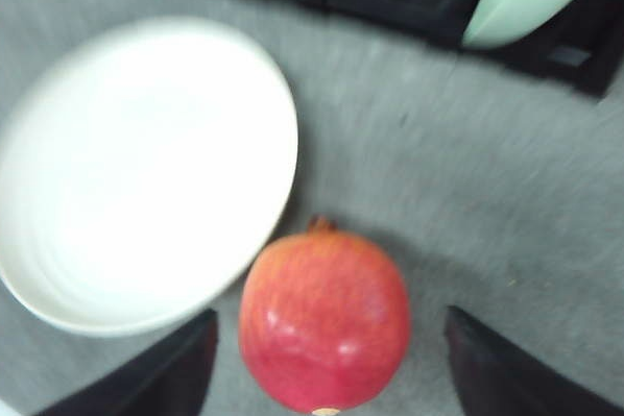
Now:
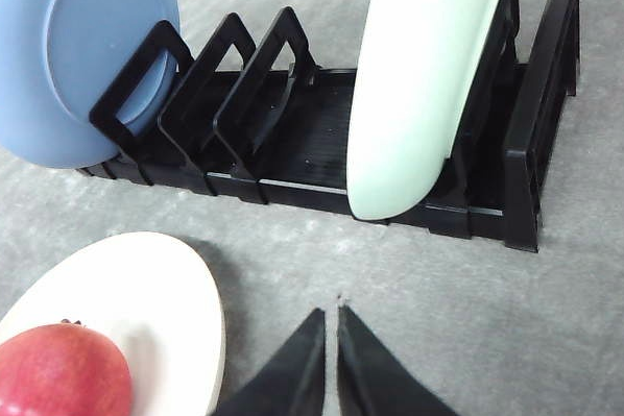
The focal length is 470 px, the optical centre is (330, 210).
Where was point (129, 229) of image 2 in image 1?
[164, 21]
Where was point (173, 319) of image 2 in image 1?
[227, 120]
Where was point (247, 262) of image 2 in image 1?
[306, 74]
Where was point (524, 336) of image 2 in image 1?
[578, 170]
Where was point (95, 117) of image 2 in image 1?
out of view
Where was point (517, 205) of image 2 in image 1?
[613, 51]
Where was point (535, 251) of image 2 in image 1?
[600, 101]
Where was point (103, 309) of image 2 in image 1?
[143, 100]
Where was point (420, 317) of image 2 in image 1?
[484, 145]
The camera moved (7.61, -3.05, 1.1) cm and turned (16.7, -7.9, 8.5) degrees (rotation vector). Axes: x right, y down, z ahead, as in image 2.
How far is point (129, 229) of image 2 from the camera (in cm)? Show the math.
Match in image 1: (164, 21)
Lens distortion: small
With the camera's turn undone = (164, 21) rotated by (-16.7, 7.9, -8.5) degrees = (228, 190)
Shift in x = 228 - 129 = 99 px
Pixels from centre = 228 - 330 = -102 px
Depth = (focal length * move right - pixels from centre * move ahead) / shift = (470 * 7.61 - (-102) * 1.1) / 99 = (3576.7 - (-112.2)) / 99 = 3688.9 / 99 = 37.3 cm
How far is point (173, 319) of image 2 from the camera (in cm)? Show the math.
Match in image 1: (227, 120)
Lens distortion: small
With the camera's turn undone = (227, 120) rotated by (-16.7, 7.9, -8.5) degrees = (292, 269)
Shift in x = 292 - 173 = 119 px
Pixels from centre = 292 - 330 = -38 px
Depth = (focal length * move right - pixels from centre * move ahead) / shift = (470 * 7.61 - (-38) * 1.1) / 119 = (3576.7 - (-41.8)) / 119 = 3618.5 / 119 = 30.4 cm
